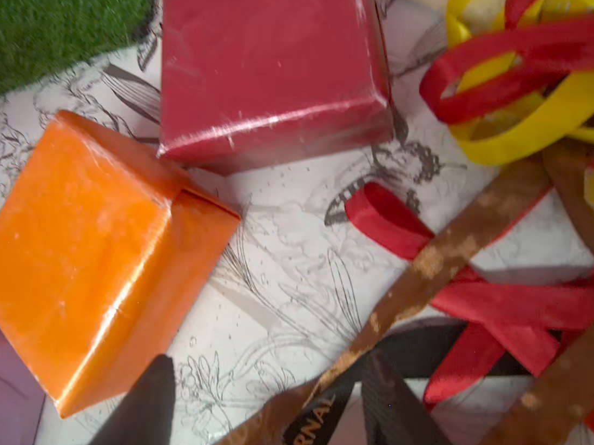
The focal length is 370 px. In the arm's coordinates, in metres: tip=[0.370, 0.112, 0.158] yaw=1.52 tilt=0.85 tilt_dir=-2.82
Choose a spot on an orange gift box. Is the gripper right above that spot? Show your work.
Orange gift box: pixel (107, 237)
Going straight down, the gripper lands at: (358, 329)
Gap right in the picture: about -0.131 m
Gap up in the picture: about 0.049 m
Picture right, in the arm's axes = (cos(yaw), sin(yaw)) = (cos(1.52), sin(1.52)) = (0.051, 0.999)
Picture up, in the arm's axes = (-sin(yaw), cos(yaw)) = (-0.999, 0.051)
Move = gap right * picture right + gap up * picture up = -0.131 * (0.051, 0.999) + 0.049 * (-0.999, 0.051) = (-0.056, -0.128) m
Goal = tip + move = (0.370, 0.112) + (-0.056, -0.128) = (0.314, -0.016) m
Distance to move = sqrt((-0.056)^2 + (-0.128)^2) = 0.140 m
Lined up (within 0.02 m)? 0.140 >= 0.02, so no
